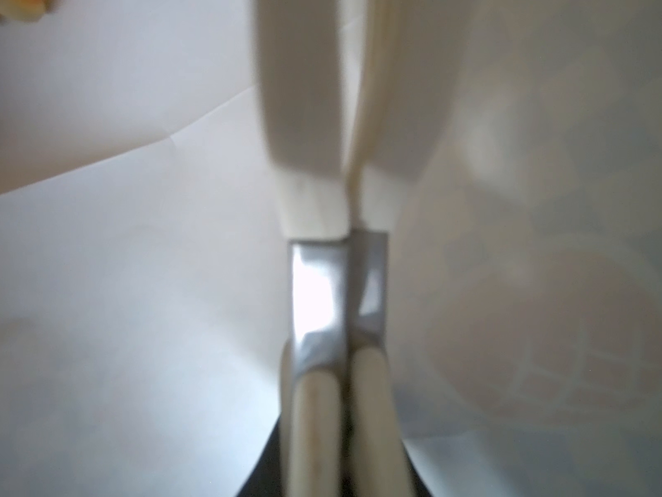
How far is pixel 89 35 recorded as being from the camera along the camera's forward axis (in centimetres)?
10.2

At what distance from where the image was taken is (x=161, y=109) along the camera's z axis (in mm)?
108

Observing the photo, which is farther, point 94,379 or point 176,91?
point 94,379

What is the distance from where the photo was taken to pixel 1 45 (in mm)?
104

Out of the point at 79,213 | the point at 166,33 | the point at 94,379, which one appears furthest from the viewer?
the point at 94,379

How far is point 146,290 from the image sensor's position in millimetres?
128

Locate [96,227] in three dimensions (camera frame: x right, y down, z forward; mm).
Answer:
(-103, -9, 122)

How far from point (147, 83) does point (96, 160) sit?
0.123 ft

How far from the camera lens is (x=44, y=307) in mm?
134

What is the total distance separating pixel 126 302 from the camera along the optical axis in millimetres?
130

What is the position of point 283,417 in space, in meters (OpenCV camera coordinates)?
(-0.013, 0.043, 0.077)

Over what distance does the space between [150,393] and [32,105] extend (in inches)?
5.00

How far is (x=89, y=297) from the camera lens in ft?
0.43

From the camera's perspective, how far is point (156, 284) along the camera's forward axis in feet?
0.42

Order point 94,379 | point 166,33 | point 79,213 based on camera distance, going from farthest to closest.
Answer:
point 94,379
point 79,213
point 166,33

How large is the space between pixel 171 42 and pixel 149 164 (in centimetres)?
4.4

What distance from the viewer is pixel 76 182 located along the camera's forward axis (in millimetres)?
117

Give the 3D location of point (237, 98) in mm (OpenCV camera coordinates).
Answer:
(-36, -54, 106)

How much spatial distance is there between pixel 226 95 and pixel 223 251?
59mm

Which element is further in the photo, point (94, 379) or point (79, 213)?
point (94, 379)

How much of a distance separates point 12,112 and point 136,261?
0.234ft

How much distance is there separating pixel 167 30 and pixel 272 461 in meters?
0.14

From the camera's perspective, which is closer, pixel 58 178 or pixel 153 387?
pixel 58 178
